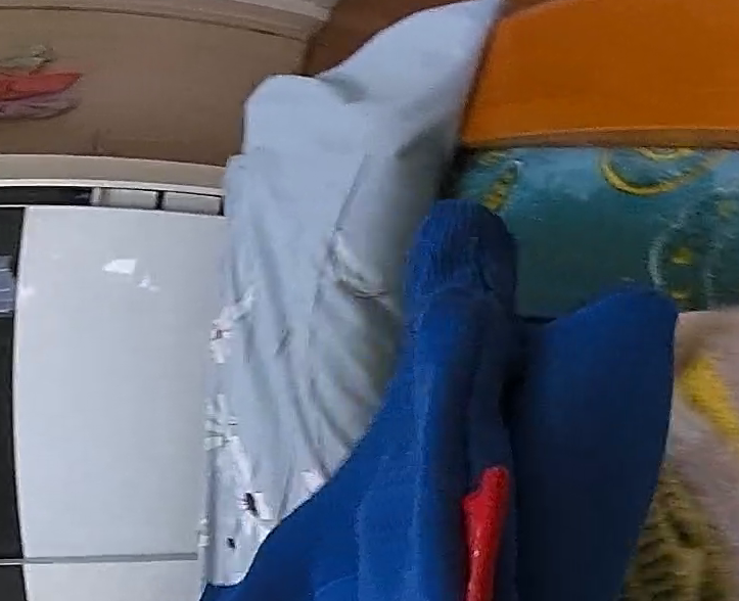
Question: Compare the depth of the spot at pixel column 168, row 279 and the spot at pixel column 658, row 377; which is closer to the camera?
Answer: the spot at pixel column 658, row 377

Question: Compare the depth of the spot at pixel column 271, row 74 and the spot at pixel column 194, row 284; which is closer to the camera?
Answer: the spot at pixel column 194, row 284

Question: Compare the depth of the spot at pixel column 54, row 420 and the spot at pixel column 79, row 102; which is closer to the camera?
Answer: the spot at pixel column 54, row 420

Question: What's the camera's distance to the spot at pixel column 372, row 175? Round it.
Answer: around 0.5 metres

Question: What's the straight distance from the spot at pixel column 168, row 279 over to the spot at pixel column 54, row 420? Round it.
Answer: around 0.5 metres

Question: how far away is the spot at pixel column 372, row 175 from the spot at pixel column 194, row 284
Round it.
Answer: around 1.3 metres

